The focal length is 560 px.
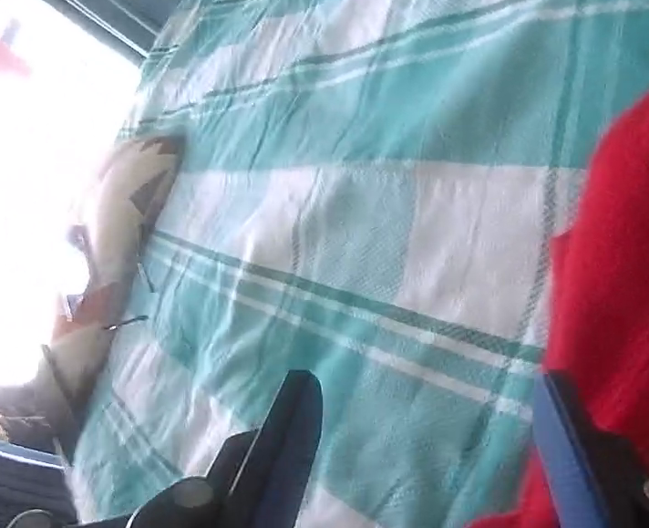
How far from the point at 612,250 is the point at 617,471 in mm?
85

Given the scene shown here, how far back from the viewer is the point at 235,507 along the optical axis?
7.9 cm

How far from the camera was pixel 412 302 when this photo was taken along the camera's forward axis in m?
0.267

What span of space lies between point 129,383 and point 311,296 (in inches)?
11.23

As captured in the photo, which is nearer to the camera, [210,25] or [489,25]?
[489,25]

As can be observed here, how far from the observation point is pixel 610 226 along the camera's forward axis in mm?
147

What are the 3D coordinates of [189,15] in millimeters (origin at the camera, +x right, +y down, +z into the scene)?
(-256, -434, 917)

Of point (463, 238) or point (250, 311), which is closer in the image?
point (463, 238)

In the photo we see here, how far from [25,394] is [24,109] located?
1276 mm

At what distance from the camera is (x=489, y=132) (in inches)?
9.51

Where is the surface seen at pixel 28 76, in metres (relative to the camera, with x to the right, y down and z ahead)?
(-1.363, -0.806, 2.176)

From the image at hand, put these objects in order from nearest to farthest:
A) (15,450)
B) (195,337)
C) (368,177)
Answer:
(368,177), (195,337), (15,450)

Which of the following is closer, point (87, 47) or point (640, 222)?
point (640, 222)

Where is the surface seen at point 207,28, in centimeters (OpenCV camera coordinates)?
(-18.7, -34.8, 78.3)

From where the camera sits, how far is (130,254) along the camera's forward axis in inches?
26.47

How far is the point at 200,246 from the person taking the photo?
488 millimetres

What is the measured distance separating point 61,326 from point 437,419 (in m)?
0.612

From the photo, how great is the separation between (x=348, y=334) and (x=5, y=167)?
2.458 metres

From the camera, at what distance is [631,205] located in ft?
0.465

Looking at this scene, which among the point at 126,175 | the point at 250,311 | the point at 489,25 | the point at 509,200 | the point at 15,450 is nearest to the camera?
the point at 509,200

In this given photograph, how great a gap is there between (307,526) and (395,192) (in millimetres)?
177

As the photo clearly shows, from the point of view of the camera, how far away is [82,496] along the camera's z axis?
51.5cm

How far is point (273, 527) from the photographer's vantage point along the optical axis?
3.29 inches
